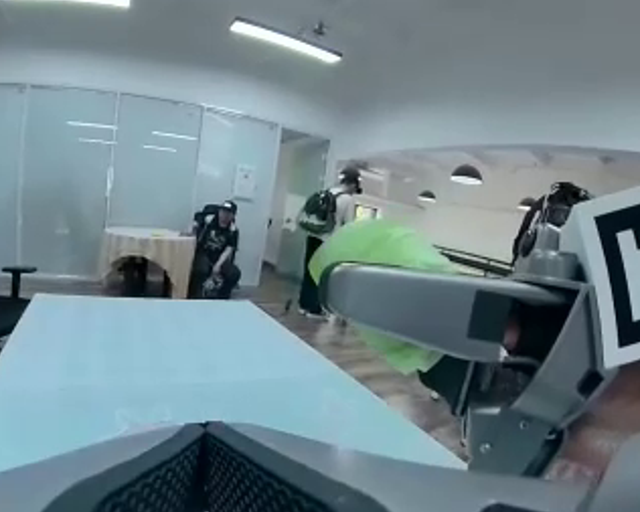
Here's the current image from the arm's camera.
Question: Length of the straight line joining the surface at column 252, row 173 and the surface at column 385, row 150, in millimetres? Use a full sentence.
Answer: The direct distance between the surface at column 252, row 173 and the surface at column 385, row 150 works out to 1792 mm.

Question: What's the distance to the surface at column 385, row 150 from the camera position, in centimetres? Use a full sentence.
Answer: The distance between the lens and the surface at column 385, row 150 is 417.8 cm.

